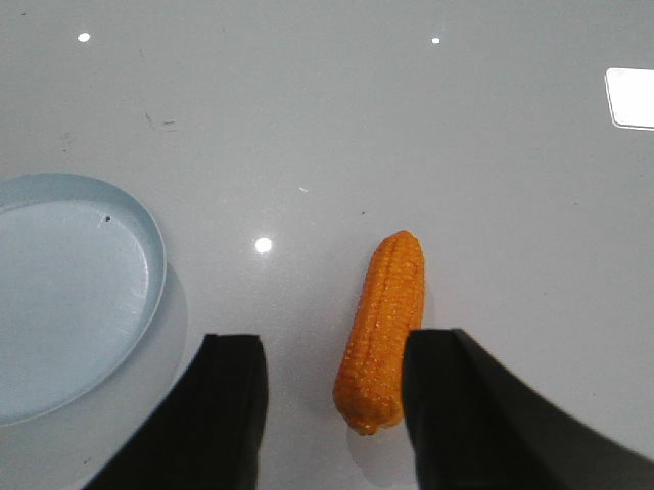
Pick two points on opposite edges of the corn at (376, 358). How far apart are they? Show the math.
True size ≈ 13.5 cm
Edge pixels: (362, 434), (401, 231)
Size in pixels = √((401 − 362)² + (434 − 231)²) = 207 px
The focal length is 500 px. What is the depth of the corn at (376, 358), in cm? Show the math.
Distance from the camera = focal length × true size ÷ size in pixels = 500 × 13.5 ÷ 207 = 32.6 cm
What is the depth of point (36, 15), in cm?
54.7
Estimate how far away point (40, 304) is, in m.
0.364
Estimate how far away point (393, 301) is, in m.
0.309
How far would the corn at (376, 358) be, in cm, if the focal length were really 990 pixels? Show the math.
Distance from the camera = focal length × true size ÷ size in pixels = 990 × 13.5 ÷ 207 = 64.6 cm
